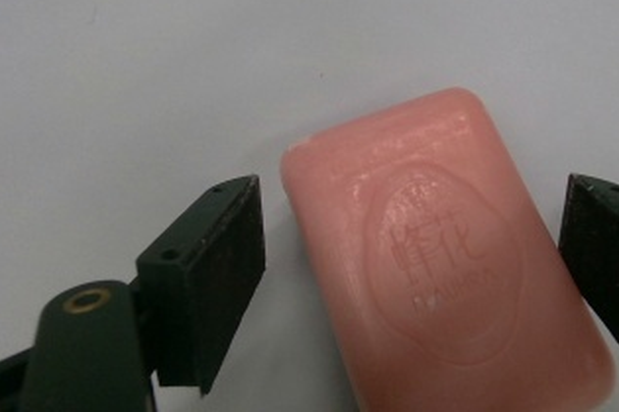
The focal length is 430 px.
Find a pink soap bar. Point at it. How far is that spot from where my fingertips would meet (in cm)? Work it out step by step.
Where the fingertips would meet: pixel (404, 205), depth ≈ 11.4 cm
Pink soap bar: pixel (466, 336), depth ≈ 8.4 cm
Ahead = object depth − fingertip depth = 8.4 − 11.4 = -3.0 cm
Right of the fingertips ≈ 1.0 cm
Down from the fingertips ≈ 2.4 cm
Straight-line distance = √(ahead² + right² + down²) = √((-3.0)² + 1.0² + 2.4²) = 4.0 cm
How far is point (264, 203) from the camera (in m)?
0.121
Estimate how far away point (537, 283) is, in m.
0.087
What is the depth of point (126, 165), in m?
0.125
